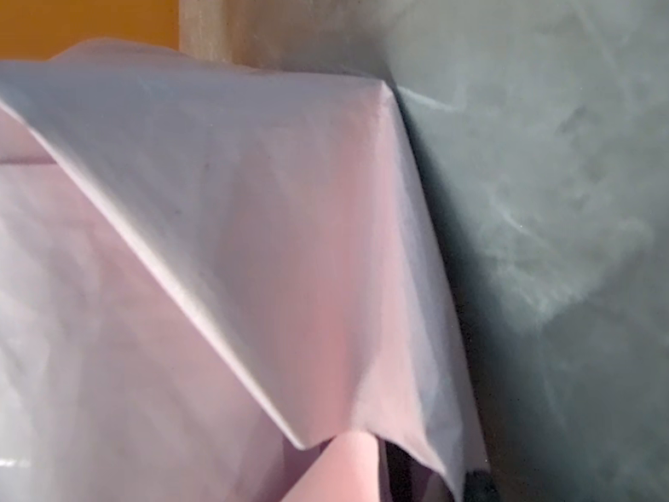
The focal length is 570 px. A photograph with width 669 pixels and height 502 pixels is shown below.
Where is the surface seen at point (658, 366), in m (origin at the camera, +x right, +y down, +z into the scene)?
(0.041, 0.014, 0.068)

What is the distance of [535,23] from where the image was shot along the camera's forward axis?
78 millimetres

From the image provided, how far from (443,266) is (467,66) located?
0.037 meters

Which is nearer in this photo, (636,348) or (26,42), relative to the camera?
(636,348)

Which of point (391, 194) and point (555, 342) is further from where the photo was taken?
point (391, 194)

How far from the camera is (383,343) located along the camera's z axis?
113 mm

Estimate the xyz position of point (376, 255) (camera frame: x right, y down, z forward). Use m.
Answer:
(0.009, 0.000, 0.116)

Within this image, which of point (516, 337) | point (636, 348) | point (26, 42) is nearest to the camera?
point (636, 348)

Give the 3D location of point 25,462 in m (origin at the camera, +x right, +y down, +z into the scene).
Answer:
(-0.050, 0.033, 0.118)

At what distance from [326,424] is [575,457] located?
46 mm

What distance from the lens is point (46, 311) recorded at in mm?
111

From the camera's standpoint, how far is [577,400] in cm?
8.5

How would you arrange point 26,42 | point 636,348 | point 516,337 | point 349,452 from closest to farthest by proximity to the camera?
point 636,348 → point 516,337 → point 349,452 → point 26,42

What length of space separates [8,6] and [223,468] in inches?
20.97

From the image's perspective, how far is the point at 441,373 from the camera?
102mm

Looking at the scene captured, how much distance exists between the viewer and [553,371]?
0.294ft

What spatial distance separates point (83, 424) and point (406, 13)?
94 millimetres

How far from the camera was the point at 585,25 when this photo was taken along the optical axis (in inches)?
2.69

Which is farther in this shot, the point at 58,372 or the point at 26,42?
the point at 26,42

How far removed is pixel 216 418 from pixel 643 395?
0.078 meters

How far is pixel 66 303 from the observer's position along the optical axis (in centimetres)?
11.1

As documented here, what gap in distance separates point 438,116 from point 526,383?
0.050 m

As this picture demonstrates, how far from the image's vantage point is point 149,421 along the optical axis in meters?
0.119
